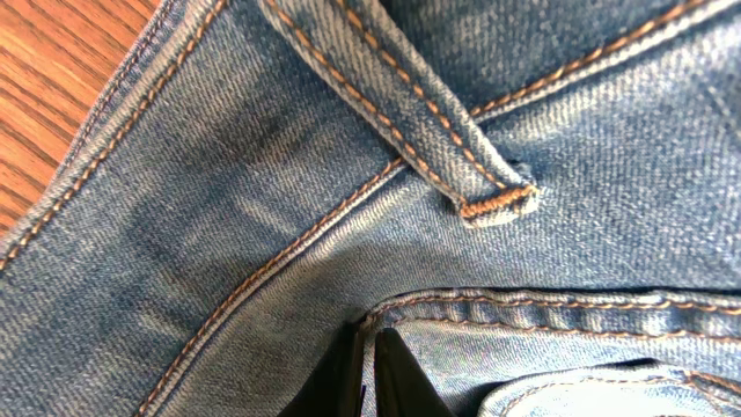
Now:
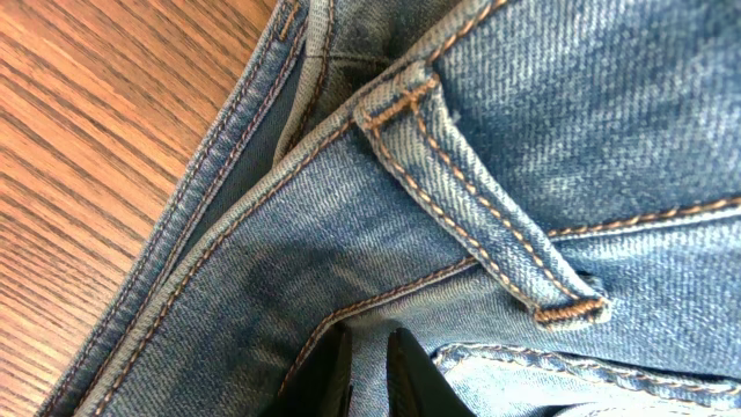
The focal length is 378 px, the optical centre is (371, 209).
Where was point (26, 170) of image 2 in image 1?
[32, 187]
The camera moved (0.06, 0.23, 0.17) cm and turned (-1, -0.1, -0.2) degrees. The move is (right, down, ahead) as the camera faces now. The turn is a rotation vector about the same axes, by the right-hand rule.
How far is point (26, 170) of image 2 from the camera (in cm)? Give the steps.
Same point in image 1: (32, 187)
Lens distortion: small
Corrected for the turn = (32, 187) rotated by (1, 0.1, 0.2) degrees = (33, 179)
Shift in y = 179 − 170 = 9 px, too small to triangulate
Depth by eye ≈ 10.0 cm
